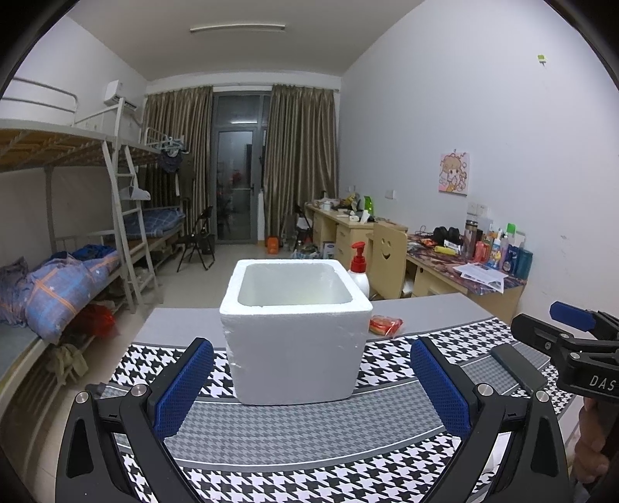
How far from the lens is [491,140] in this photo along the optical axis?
3.173ft

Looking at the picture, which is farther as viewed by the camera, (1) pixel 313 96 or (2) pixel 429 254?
(1) pixel 313 96

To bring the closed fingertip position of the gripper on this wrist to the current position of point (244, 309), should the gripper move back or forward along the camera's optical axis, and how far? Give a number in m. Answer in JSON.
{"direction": "forward", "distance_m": 0.114}

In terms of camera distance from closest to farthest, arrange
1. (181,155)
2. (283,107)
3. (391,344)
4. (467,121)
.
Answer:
(391,344), (467,121), (181,155), (283,107)

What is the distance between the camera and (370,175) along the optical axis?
8.591 feet

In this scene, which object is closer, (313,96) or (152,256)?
(152,256)

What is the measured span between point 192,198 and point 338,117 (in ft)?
9.022

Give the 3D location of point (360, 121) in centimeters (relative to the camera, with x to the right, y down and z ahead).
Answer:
(66.3, -197.6, 270.1)

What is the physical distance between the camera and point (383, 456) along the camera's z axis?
0.716 feet

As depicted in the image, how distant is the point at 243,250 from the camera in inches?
141.39

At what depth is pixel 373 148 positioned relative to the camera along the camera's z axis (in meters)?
2.473

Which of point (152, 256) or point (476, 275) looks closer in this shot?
point (476, 275)

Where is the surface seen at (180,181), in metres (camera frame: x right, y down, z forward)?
(-1.833, -1.237, 2.820)

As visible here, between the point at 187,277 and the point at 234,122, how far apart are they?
8.568 feet

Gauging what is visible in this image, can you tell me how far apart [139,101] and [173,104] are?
662mm

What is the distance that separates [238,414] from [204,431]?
0.056 metres

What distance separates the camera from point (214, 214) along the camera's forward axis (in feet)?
11.949

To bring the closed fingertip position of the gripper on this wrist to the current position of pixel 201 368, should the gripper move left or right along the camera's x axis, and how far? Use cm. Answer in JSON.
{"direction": "left", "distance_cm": 4.8}

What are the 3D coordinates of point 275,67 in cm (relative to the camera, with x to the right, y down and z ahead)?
(-57.7, -327.8, 281.3)

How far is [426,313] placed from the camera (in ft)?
1.863

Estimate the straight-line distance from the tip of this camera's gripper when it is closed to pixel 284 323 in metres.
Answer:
0.123

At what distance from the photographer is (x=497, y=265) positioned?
0.979m

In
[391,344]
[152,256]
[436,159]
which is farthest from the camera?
[152,256]

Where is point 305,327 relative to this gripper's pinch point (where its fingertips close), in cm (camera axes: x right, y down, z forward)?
(-0.6, 2.8, 12.3)

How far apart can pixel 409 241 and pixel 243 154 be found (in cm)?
317.8

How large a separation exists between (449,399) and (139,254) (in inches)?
88.85

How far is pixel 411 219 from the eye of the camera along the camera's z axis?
6.374 feet
